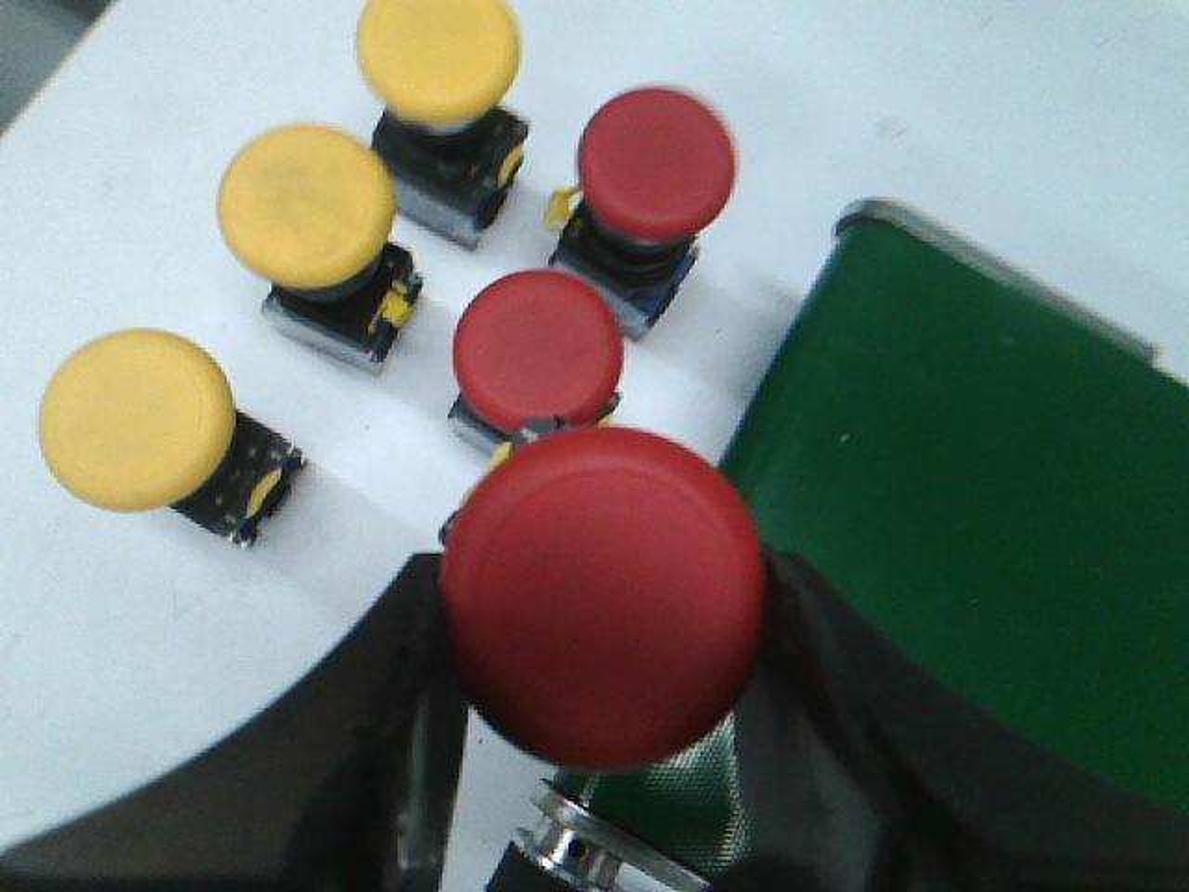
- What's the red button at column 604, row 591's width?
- 39 millimetres
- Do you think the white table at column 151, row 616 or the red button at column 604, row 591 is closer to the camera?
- the red button
